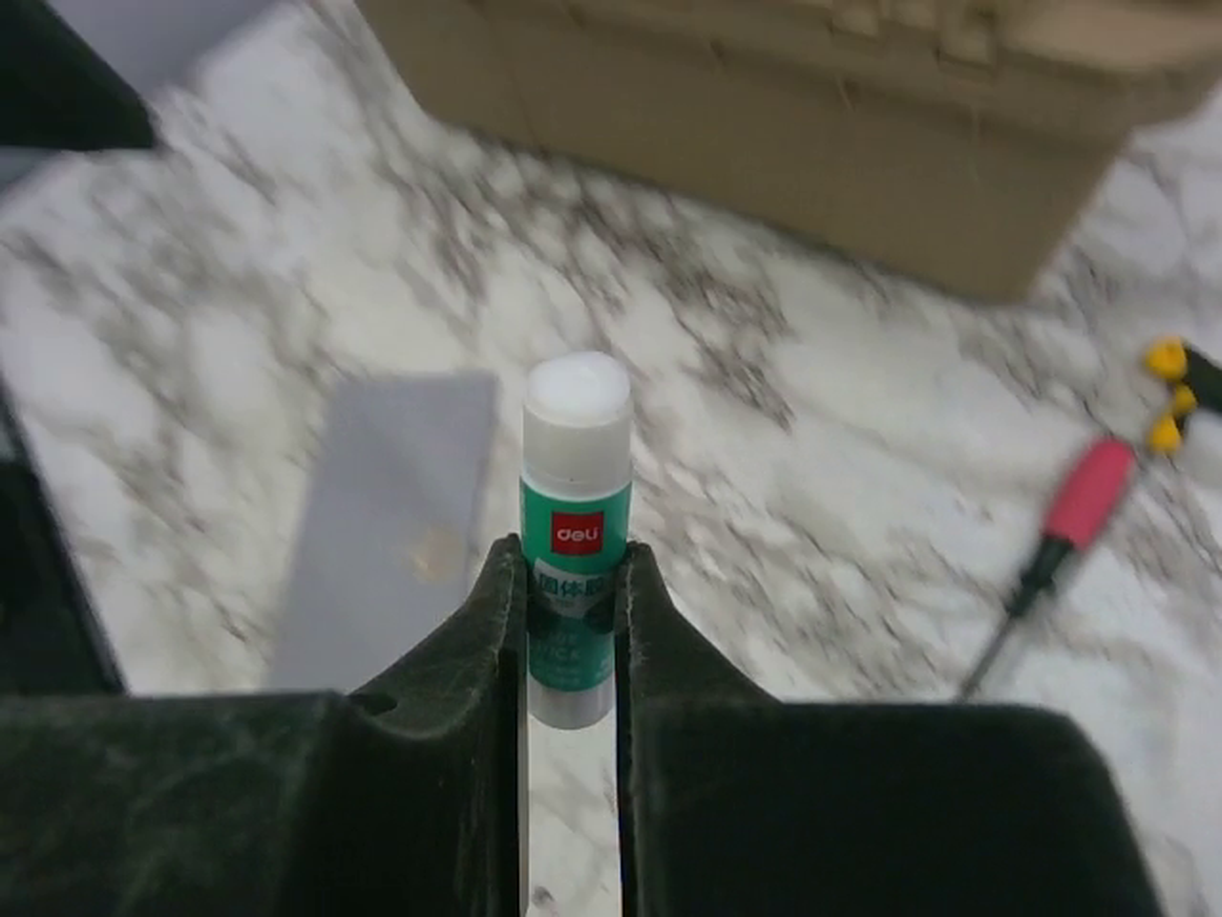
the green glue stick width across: 2 cm
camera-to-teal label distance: 13 cm
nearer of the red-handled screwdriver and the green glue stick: The green glue stick
